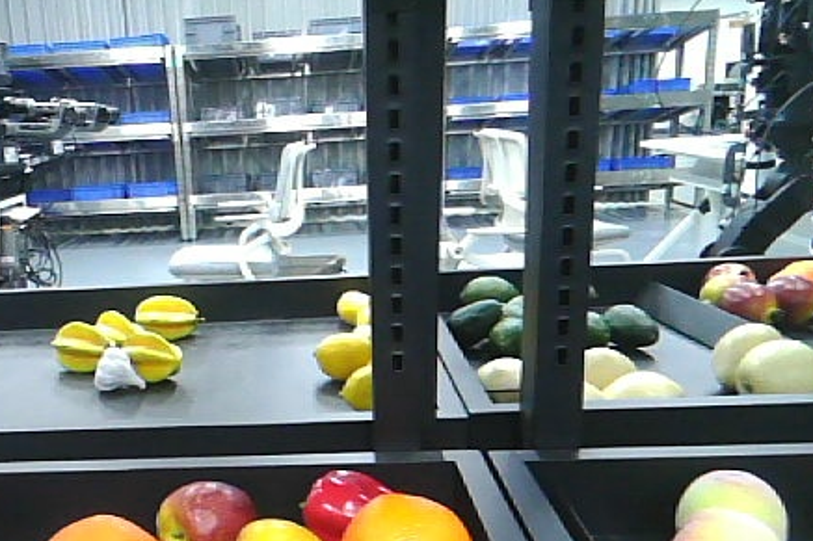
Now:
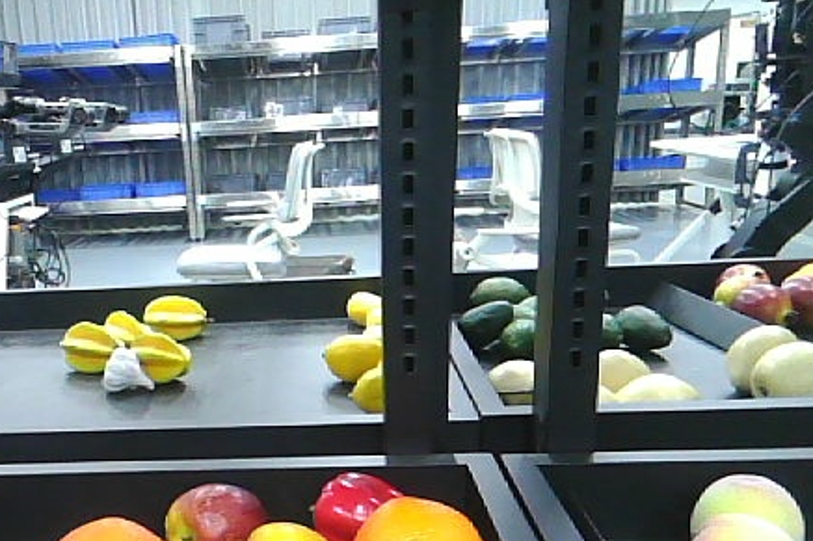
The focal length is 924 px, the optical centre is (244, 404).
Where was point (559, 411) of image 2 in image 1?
[545, 408]
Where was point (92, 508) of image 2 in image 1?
[83, 506]
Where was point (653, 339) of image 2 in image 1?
[640, 337]
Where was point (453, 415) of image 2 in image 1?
[441, 413]
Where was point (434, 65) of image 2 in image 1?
[419, 66]
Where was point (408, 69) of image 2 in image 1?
[393, 70]
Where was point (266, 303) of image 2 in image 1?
[258, 303]
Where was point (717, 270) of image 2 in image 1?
[703, 269]
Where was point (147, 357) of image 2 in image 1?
[139, 357]
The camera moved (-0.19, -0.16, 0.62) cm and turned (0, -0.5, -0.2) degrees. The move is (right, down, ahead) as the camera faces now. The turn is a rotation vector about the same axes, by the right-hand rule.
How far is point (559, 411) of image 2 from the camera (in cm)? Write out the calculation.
In image 1: (545, 408)
Lens distortion: small
Without the rotation = (545, 408) rotated by (0, 0.5, 0.2) degrees = (554, 409)
Parallax in x = 554 - 559 = -5 px, too small to triangulate
Depth by eye ≈ 77.2 cm
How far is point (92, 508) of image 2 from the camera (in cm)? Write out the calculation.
In image 1: (83, 506)
Lens distortion: small
Without the rotation = (83, 506) rotated by (0, 0.5, 0.2) degrees = (91, 505)
Parallax in y = 505 - 508 = -3 px, too small to triangulate
Depth by eye ≈ 80.0 cm
